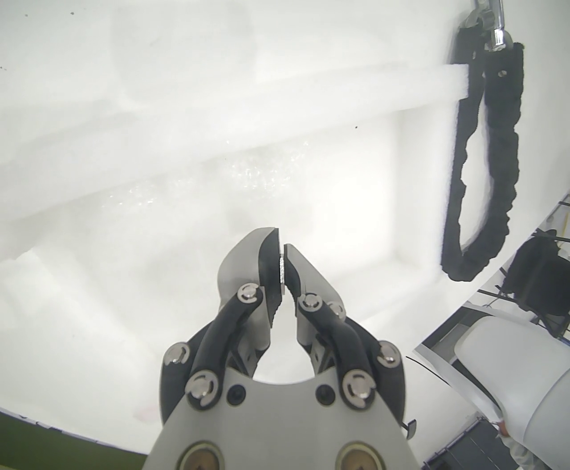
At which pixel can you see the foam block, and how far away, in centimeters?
[312,112], 13.2 centimeters

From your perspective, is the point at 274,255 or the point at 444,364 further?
the point at 444,364

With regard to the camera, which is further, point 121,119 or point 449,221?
point 449,221

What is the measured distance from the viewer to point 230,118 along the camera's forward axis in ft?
0.395

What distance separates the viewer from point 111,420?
6.54 inches

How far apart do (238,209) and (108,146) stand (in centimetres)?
7.6

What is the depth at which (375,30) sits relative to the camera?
0.420ft

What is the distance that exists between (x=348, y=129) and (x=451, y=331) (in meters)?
0.663

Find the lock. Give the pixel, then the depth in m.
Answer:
(490,169), 0.221 m

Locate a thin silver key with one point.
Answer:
[282, 272]

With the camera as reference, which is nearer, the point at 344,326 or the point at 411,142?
the point at 344,326

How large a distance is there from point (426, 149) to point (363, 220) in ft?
0.270

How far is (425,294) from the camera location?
270 mm

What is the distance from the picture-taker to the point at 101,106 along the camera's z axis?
0.099m

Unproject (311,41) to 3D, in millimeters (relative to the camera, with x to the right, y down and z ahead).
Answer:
(17, -121, 119)

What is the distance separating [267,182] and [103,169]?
90mm

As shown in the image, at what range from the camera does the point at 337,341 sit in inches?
2.92

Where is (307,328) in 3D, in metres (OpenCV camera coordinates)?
(0.010, 0.034, 0.087)

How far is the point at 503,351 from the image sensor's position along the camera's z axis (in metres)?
0.432

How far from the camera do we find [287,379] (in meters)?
0.236
